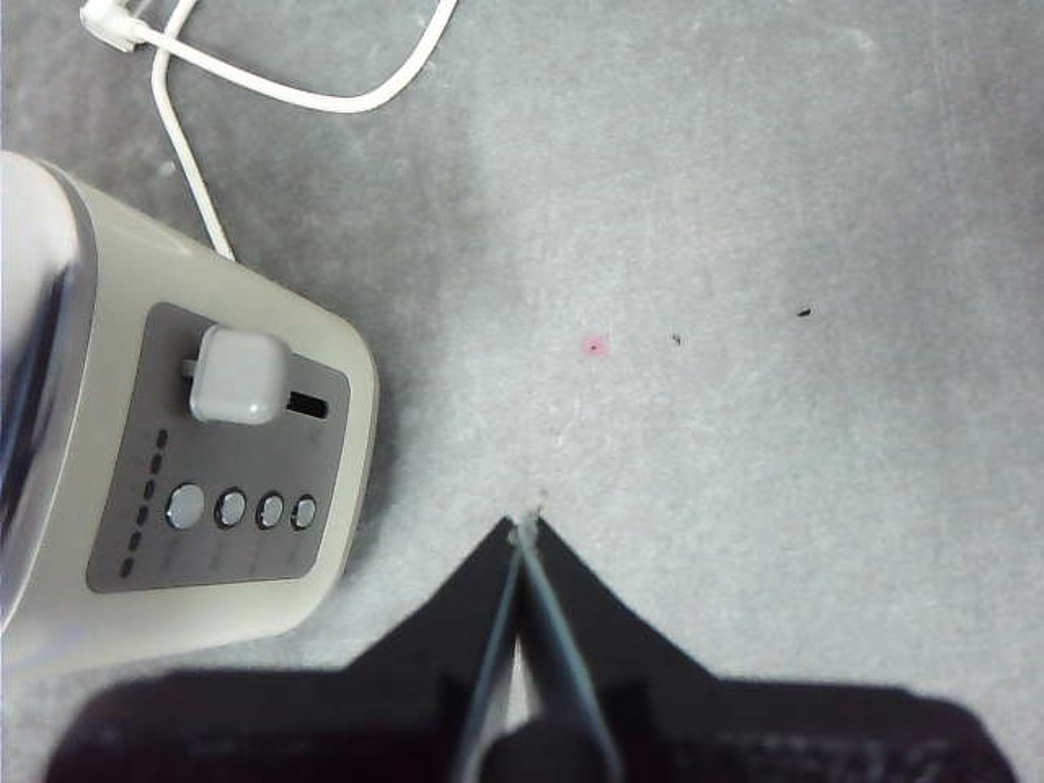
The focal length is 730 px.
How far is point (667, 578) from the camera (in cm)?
30.6
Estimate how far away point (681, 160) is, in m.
0.338
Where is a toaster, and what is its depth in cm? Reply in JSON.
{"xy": [190, 408], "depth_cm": 22.5}
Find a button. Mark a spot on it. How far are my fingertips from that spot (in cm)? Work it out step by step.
Where the fingertips would meet: at (534, 531), depth ≈ 13.4 cm
Button: at (186, 504), depth ≈ 22.7 cm
Ahead = object depth - fingertip depth = 22.7 - 13.4 = 9.3 cm
Right of the fingertips ≈ -10.7 cm
Down from the fingertips ≈ 1.0 cm
Total distance = √(ahead² + right² + down²) = √(9.3² + (-10.7)² + 1.0²) = 14.2 cm
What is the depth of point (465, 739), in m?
0.074
